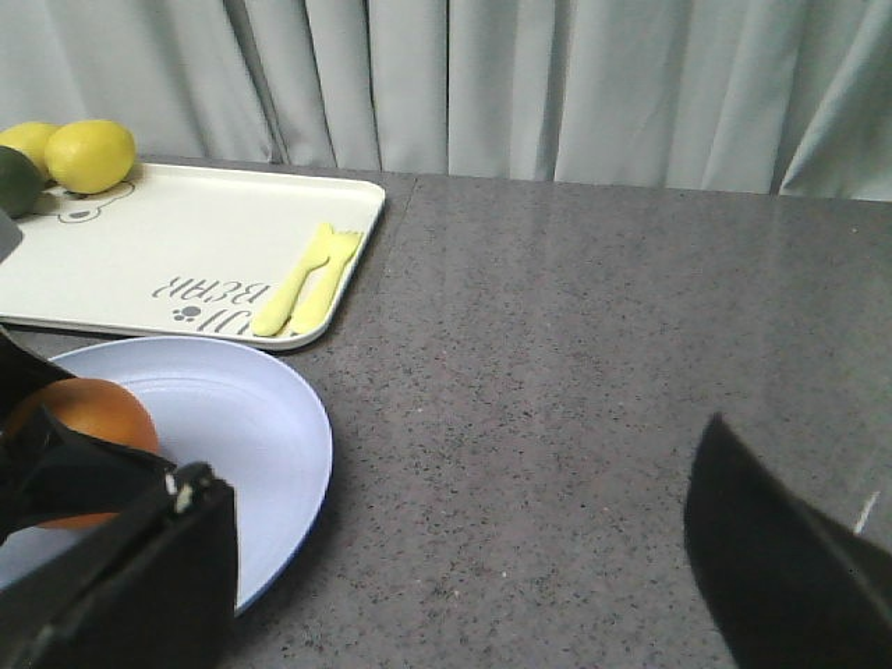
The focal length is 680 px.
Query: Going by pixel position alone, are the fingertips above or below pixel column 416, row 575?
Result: Above
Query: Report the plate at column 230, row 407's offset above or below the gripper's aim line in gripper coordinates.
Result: 12.9 centimetres down
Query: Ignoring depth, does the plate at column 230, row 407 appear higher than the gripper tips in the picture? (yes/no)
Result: Yes
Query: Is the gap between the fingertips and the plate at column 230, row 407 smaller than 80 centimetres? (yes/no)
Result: Yes
